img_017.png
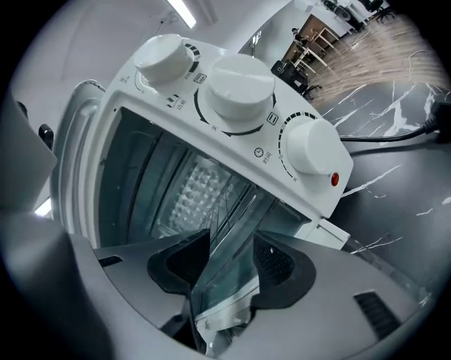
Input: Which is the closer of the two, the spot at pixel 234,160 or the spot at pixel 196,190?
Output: the spot at pixel 234,160
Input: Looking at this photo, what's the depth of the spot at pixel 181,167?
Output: about 26.2 cm
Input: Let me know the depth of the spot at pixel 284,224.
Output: about 11.8 cm
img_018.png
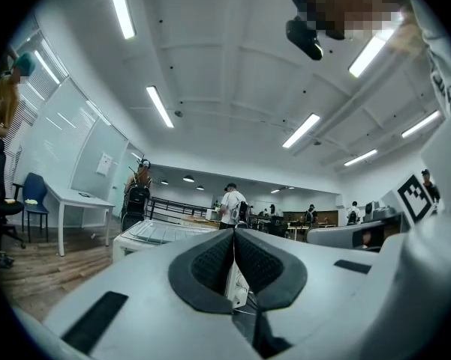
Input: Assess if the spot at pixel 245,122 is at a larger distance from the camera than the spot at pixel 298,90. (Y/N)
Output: Y
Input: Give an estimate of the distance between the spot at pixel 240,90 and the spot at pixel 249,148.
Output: about 195.4 cm
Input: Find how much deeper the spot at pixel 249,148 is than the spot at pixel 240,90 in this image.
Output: about 155.4 cm
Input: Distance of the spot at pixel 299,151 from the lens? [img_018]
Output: about 364.3 cm
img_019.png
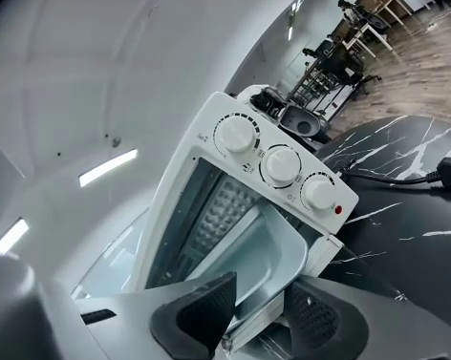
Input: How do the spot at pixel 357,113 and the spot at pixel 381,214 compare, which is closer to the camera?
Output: the spot at pixel 381,214
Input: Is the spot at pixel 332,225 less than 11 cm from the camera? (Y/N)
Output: N
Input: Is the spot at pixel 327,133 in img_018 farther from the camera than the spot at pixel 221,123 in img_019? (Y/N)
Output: Y
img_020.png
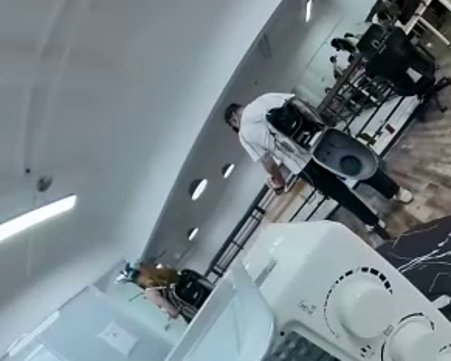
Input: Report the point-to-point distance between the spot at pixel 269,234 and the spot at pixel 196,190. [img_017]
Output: about 26.6 cm
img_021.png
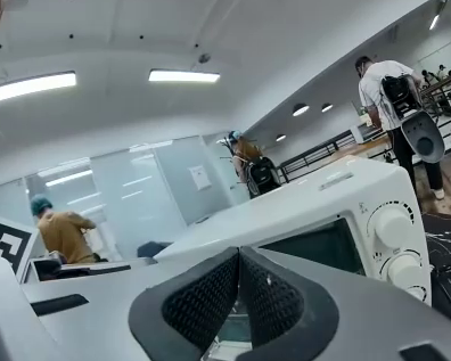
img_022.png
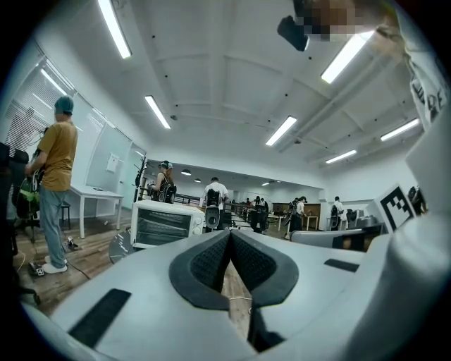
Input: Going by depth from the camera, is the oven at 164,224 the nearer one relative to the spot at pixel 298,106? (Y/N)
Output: Y
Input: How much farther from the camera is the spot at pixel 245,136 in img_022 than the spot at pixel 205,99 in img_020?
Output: 72.6 cm
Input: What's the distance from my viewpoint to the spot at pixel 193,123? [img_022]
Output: about 350.6 cm
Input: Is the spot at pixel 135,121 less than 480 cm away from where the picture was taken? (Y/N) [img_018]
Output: Y
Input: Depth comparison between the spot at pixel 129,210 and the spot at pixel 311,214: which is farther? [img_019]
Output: the spot at pixel 129,210
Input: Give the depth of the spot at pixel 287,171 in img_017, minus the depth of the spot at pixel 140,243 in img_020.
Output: -391.4 cm
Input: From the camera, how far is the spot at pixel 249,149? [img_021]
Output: about 188.0 cm
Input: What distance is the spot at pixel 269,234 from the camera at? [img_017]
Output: about 8.0 cm
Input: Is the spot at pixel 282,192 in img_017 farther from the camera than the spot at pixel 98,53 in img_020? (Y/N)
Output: N
